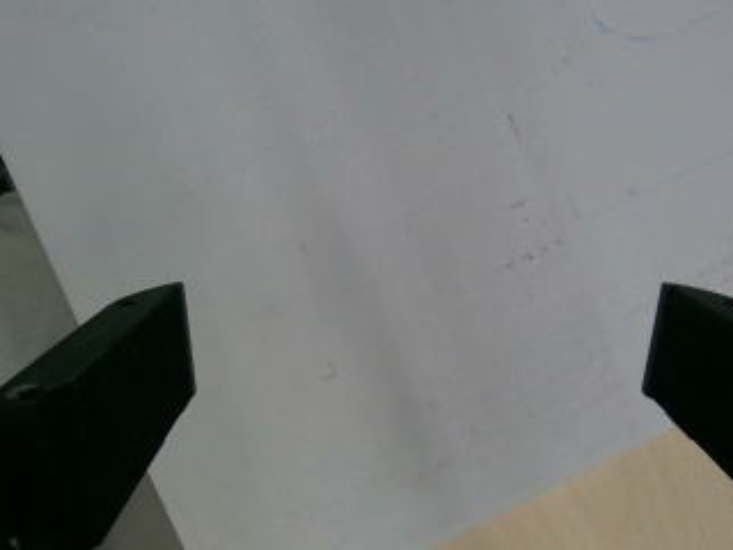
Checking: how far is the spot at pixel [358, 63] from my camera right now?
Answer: Roughly 25cm.
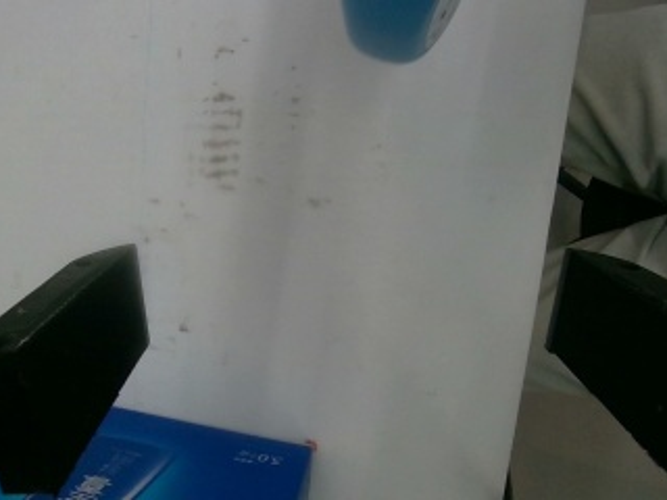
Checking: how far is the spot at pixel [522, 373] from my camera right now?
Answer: Roughly 33cm.
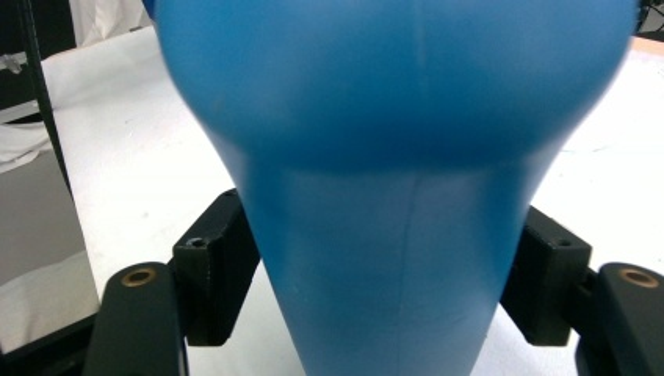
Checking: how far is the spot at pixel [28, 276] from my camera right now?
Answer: Roughly 37cm.
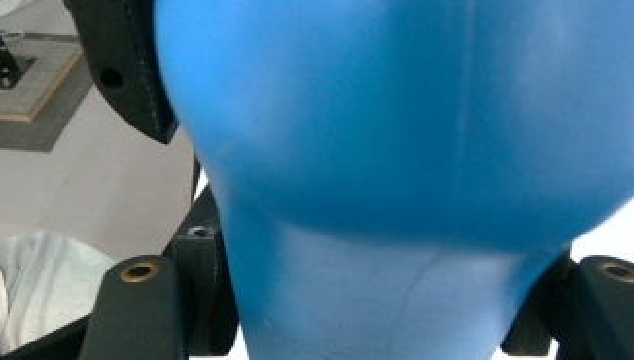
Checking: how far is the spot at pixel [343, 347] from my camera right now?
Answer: Roughly 7cm.
